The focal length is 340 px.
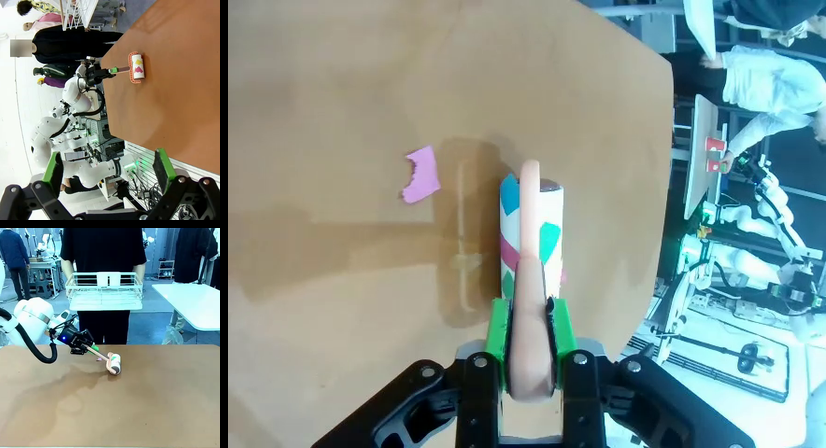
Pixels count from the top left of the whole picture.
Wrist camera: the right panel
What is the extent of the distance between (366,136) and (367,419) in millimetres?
127

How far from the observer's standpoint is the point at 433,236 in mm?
200

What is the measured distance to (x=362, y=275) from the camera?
0.16 meters

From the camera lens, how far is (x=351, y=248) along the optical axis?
15.6cm

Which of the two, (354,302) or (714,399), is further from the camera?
(714,399)

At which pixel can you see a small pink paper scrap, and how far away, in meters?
(420,176), 0.183 meters

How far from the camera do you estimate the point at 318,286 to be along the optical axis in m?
0.14

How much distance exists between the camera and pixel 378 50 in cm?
14.2

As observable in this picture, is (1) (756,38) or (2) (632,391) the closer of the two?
(2) (632,391)

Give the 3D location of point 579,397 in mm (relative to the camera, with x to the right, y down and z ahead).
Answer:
(16, 50, 92)

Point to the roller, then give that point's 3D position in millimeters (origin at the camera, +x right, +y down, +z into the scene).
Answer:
(531, 235), at (3, 3, 170)

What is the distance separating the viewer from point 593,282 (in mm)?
428

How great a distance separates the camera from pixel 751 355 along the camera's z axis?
4.736ft

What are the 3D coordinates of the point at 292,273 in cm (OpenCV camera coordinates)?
(-10.8, 2.1, 13.0)

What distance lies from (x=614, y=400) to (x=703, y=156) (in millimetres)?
1789

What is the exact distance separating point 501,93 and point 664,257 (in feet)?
5.30

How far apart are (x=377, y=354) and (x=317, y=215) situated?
0.09 meters

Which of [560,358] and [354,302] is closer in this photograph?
[560,358]

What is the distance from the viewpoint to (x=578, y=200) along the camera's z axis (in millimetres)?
347
